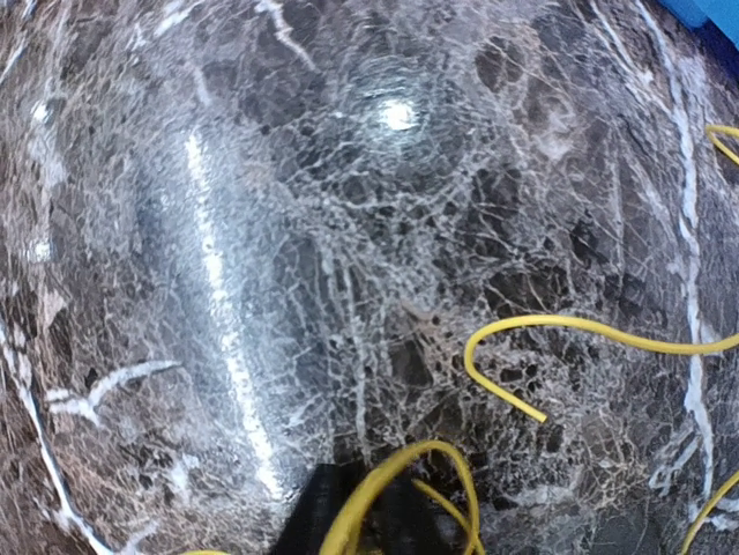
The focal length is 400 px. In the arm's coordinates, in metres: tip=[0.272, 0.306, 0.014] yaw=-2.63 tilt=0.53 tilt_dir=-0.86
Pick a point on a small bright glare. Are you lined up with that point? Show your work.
Small bright glare: at (396, 110)
Where the gripper would land: (361, 473)
Gap right in the image ≈ 0.011 m
Gap up in the image ≈ 0.098 m
Image right, in the arm's axes = (cos(yaw), sin(yaw)) = (cos(-2.63), sin(-2.63)) = (-0.872, -0.490)
Image up, in the arm's axes = (-sin(yaw), cos(yaw)) = (0.490, -0.872)
Move = gap right × image right + gap up × image up = 0.011 × (-0.872, -0.490) + 0.098 × (0.490, -0.872) = (0.038, -0.091) m
New position = tip + move = (0.272, 0.306) + (0.038, -0.091) = (0.310, 0.215) m
Length of the move = √(0.038² + (-0.091)²) = 0.099 m
Lined up (within 0.02 m)? 0.099 ≥ 0.02, so no
